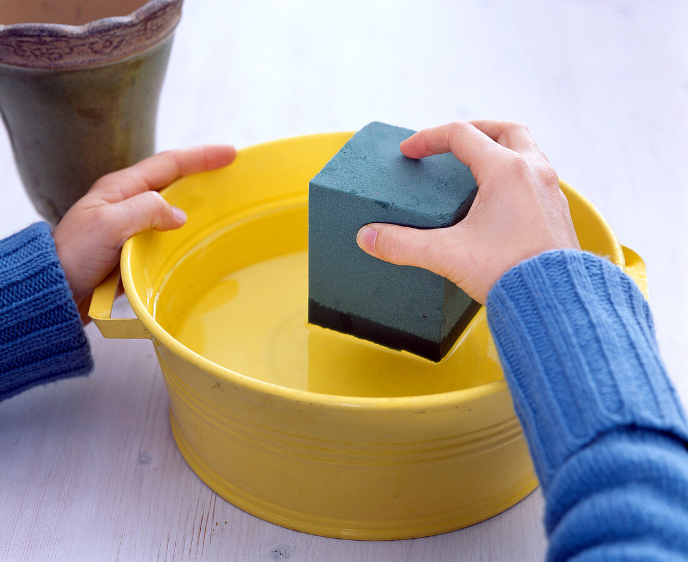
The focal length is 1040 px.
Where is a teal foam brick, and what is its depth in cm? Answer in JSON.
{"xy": [370, 278], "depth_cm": 57.4}
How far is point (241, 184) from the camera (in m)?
0.668
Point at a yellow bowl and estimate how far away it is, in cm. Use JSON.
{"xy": [314, 380], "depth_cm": 58.7}
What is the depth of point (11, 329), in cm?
55.5
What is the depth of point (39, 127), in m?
0.628
